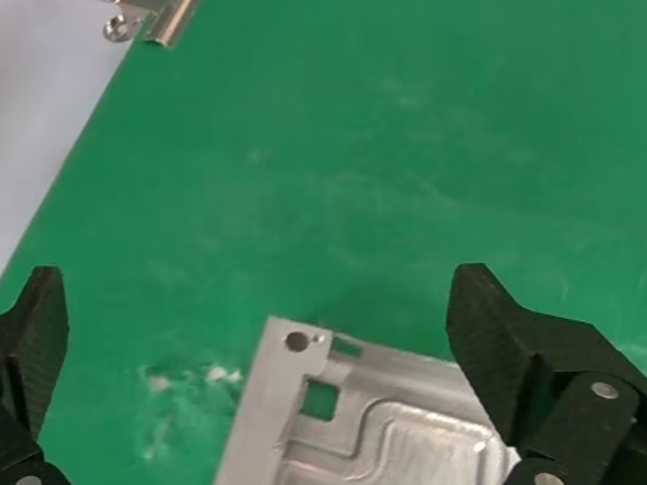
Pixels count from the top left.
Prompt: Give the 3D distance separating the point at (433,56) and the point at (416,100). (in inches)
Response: Looks like 1.3 in.

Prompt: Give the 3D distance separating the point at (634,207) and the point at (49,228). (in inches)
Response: Looks like 10.1 in.

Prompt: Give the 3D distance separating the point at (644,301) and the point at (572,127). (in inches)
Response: Looks like 3.5 in.

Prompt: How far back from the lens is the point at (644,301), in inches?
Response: I'd estimate 11.1 in.

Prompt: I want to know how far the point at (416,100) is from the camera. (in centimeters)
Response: About 33.4 cm.

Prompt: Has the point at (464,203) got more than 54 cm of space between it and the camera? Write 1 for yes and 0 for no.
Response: 0

